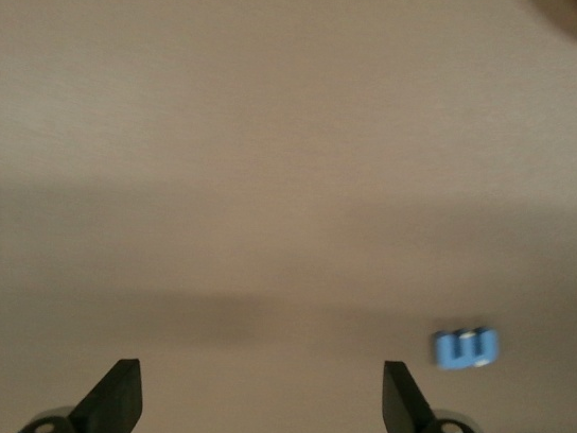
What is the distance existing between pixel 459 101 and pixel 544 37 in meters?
0.062

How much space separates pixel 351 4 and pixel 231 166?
0.404 feet

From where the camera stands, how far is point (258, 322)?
0.906 ft

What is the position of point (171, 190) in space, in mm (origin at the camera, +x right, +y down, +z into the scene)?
(-76, -17, 268)

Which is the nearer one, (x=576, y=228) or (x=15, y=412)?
(x=576, y=228)

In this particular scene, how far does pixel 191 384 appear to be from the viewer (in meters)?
0.282

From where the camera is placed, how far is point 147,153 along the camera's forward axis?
0.871 ft

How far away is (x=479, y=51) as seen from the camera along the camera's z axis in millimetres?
255

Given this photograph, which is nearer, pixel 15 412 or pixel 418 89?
pixel 418 89

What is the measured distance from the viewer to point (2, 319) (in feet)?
0.918

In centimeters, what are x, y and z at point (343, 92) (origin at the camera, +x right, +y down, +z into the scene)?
(3.4, -7.7, 25.9)

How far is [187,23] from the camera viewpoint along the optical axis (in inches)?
10.10

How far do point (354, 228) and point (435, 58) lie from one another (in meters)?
0.116

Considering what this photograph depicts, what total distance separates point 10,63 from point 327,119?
0.672 feet

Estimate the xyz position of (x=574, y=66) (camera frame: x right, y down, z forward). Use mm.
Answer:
(176, -92, 254)

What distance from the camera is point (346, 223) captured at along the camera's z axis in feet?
0.878

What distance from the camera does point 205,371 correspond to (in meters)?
0.281

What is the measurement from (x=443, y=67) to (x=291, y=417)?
9.97 inches

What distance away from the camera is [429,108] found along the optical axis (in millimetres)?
259

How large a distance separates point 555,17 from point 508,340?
20.6 centimetres
